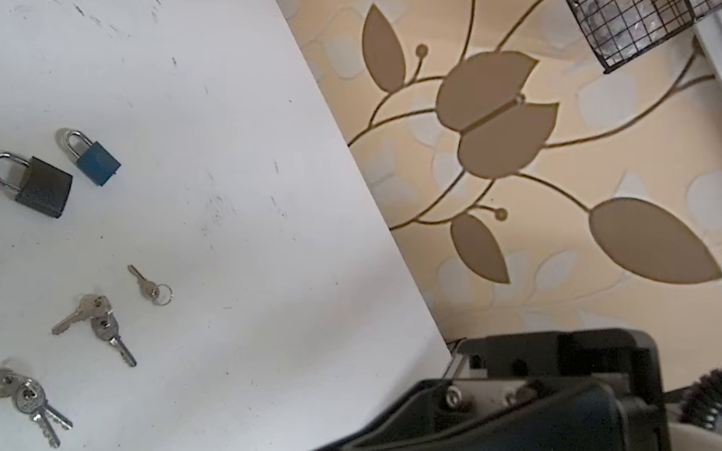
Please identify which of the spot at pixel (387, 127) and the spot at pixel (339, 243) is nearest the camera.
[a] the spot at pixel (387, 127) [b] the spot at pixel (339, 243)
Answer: b
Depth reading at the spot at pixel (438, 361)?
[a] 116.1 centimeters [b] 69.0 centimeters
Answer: b
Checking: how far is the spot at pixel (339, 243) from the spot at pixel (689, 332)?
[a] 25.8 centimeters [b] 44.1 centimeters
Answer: b
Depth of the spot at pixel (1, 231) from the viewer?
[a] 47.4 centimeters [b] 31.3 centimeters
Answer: b
